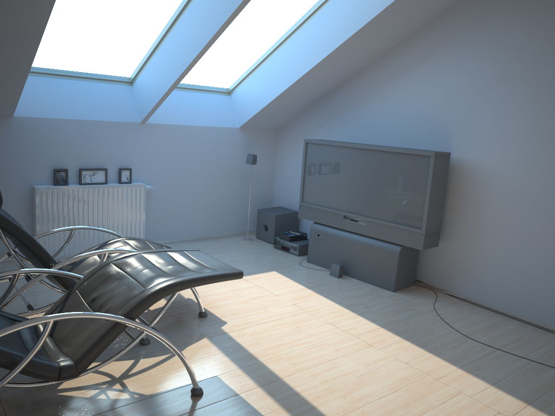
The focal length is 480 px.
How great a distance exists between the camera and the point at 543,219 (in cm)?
416

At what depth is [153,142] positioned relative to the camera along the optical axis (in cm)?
577

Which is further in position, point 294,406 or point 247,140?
point 247,140

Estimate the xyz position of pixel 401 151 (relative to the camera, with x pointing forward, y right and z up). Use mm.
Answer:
(4747, 1223, 559)

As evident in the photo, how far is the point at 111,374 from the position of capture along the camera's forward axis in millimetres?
3025

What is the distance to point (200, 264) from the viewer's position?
313 cm

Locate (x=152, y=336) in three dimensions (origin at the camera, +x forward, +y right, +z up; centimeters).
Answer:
(357, -93, -96)

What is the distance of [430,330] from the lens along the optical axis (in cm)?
403

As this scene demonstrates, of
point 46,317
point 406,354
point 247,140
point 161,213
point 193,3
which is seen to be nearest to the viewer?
point 46,317

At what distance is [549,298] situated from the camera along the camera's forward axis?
4.16 meters

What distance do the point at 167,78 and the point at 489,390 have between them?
13.3ft

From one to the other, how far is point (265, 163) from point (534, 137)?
11.9 feet

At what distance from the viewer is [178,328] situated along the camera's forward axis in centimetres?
374

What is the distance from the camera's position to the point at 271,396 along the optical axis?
291 cm

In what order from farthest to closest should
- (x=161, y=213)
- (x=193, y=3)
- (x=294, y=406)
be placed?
(x=161, y=213) → (x=193, y=3) → (x=294, y=406)

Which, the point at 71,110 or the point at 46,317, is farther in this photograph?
the point at 71,110

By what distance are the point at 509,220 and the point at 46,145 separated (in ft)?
15.3

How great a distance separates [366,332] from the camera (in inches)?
154

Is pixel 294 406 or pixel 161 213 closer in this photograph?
pixel 294 406

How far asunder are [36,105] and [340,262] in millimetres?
3637

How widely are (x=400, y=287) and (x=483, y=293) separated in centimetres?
78

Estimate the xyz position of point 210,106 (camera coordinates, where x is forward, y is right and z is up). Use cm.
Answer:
(634, -88, 134)

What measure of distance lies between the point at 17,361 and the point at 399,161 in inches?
146
